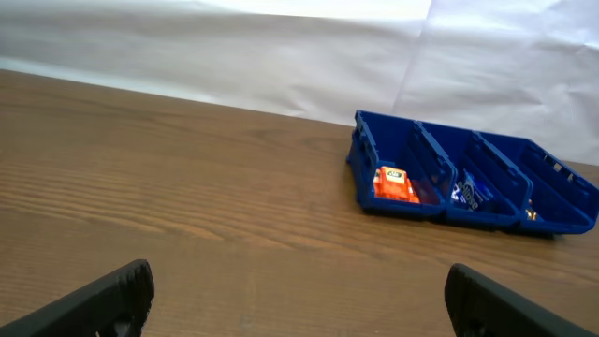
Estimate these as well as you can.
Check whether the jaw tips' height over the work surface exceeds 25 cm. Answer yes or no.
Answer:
no
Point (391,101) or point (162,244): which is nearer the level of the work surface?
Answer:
It's point (162,244).
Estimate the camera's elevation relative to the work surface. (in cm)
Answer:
It's 24.4 cm up.
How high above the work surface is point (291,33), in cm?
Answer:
Its height is 15.3 cm.
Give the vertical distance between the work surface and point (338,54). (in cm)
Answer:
Its height is 13.3 cm.
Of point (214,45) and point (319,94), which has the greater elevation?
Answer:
It's point (214,45).
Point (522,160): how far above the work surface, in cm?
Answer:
Its height is 5.4 cm.
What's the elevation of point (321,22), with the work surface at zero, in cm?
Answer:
Its height is 18.0 cm.
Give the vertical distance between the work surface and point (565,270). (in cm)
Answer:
It's 0.0 cm up.
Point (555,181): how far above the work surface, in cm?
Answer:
Its height is 6.0 cm.
